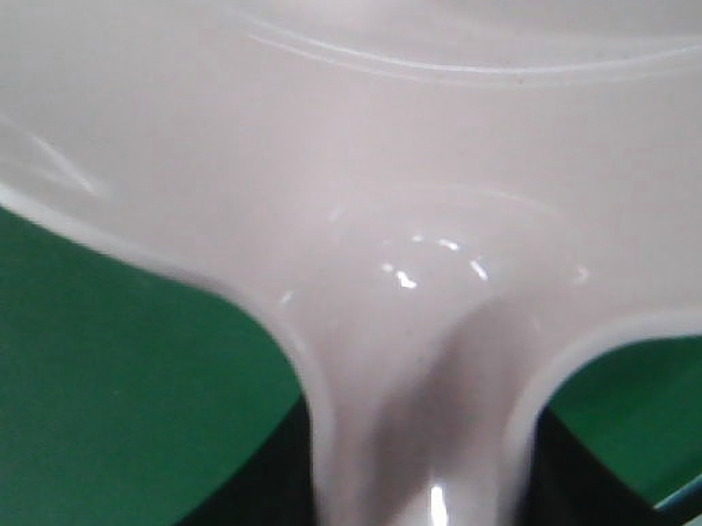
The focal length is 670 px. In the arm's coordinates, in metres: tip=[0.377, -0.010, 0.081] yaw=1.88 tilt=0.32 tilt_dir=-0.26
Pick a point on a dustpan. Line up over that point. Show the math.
Dustpan: pixel (436, 167)
Going straight down, the gripper lands at: (420, 427)
Gap right in the picture ~ -0.003 m
Gap up in the picture ~ 0.037 m
Picture right, in the arm's axes = (cos(yaw), sin(yaw)) = (cos(1.88), sin(1.88)) = (-0.304, 0.953)
Picture up, in the arm's axes = (-sin(yaw), cos(yaw)) = (-0.953, -0.304)
Move = gap right * picture right + gap up * picture up = -0.003 * (-0.304, 0.953) + 0.037 * (-0.953, -0.304) = (-0.034, -0.014) m
Goal = tip + move = (0.377, -0.010) + (-0.034, -0.014) = (0.343, -0.024) m
Distance to move = sqrt((-0.034)**2 + (-0.014)**2) = 0.037 m
Already lined up (within 0.02 m)? 0.037 >= 0.02, so no
